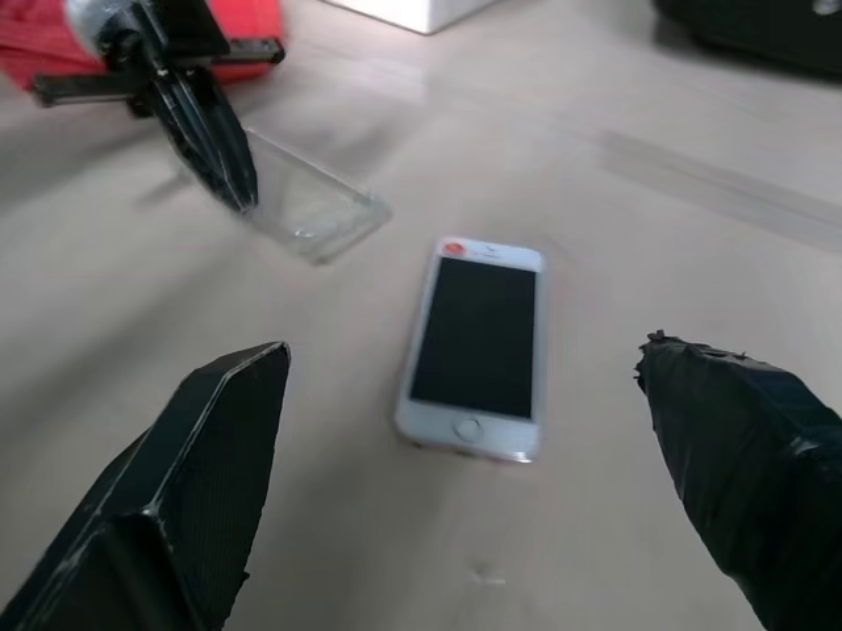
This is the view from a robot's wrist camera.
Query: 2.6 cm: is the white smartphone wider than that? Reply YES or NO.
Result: YES
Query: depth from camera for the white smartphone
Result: approx. 20.5 cm
